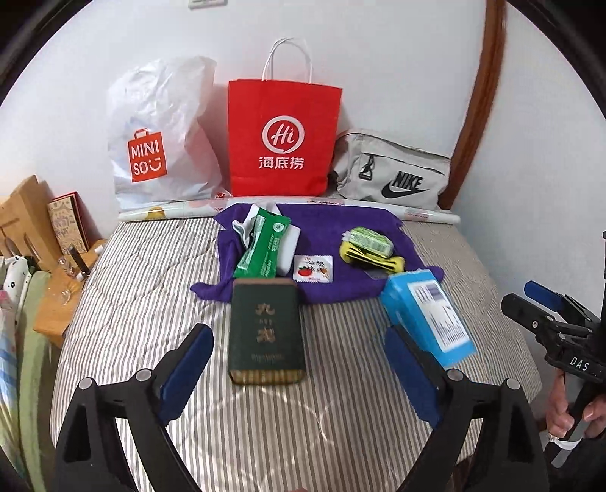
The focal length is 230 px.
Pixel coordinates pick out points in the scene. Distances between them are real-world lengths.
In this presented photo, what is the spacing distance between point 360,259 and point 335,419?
235 mm

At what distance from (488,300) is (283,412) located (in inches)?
18.92

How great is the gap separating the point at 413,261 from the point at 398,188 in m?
0.212

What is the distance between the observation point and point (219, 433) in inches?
7.78

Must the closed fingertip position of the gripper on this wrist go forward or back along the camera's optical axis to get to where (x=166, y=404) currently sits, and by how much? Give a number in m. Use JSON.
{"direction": "back", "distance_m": 0.071}

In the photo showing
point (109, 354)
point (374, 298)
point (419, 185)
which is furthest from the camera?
point (419, 185)

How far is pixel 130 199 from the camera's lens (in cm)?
39.7

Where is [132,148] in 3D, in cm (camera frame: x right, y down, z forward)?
(-32.3, -22.0, 32.4)

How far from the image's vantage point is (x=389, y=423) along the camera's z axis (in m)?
0.223

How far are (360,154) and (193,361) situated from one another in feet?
1.767

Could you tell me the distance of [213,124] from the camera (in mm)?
424

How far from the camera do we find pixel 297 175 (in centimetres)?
49.7

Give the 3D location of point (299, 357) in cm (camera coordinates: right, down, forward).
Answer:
(0.1, 9.5, 21.9)

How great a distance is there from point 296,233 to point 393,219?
23.2 centimetres

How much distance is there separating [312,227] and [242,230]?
0.507 feet

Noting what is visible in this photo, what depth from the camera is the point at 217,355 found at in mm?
267

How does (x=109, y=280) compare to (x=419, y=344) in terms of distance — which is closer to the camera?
(x=419, y=344)

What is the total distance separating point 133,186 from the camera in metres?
0.370

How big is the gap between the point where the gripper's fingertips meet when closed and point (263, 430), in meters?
0.177

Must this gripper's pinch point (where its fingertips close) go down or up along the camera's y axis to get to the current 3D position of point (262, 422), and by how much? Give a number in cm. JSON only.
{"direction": "down", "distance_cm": 14.6}

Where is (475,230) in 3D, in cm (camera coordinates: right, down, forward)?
(59.0, -10.7, 60.9)

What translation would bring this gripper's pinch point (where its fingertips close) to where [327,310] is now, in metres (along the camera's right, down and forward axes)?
(0.042, 0.036, 0.207)

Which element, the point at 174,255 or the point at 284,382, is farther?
the point at 174,255

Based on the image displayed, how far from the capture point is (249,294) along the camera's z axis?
26.5cm

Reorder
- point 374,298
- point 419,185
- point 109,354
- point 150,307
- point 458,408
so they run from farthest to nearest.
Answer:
point 419,185, point 374,298, point 150,307, point 109,354, point 458,408

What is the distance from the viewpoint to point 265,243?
1.104 feet

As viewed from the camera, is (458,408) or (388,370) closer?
(458,408)
